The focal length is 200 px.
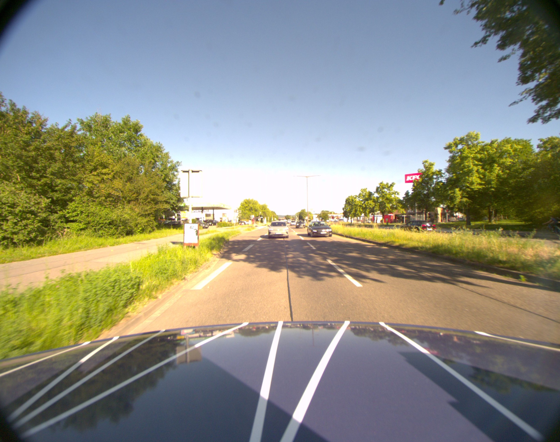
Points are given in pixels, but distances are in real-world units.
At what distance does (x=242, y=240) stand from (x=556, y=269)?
16302 mm

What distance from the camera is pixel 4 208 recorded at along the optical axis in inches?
310

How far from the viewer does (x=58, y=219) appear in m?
11.3

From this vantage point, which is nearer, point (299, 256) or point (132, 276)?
point (132, 276)

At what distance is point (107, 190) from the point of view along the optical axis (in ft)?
43.9

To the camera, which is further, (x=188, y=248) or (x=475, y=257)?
(x=188, y=248)

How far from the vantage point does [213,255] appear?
905 cm

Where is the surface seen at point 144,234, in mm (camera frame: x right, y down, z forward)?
(-12074, 1034, 17361)

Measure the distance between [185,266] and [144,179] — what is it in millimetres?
16759

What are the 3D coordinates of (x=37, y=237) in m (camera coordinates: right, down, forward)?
(-11.12, 0.66, 8.96)

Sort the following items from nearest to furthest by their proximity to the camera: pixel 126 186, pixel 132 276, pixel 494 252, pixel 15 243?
1. pixel 132 276
2. pixel 494 252
3. pixel 15 243
4. pixel 126 186

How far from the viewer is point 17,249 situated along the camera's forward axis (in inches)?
335

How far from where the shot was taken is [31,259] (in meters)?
7.34

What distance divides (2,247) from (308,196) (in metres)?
42.6

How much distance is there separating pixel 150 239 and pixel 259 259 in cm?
1131

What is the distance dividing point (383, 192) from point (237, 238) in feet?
147

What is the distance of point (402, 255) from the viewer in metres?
8.57

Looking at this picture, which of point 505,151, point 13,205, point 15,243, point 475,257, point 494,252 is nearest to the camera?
point 475,257

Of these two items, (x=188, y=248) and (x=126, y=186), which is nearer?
(x=188, y=248)

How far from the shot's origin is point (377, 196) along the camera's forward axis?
51.8m

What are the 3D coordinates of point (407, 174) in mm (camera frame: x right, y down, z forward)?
(37043, -14109, 57508)

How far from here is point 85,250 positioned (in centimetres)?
967

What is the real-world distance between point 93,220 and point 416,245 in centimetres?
1863
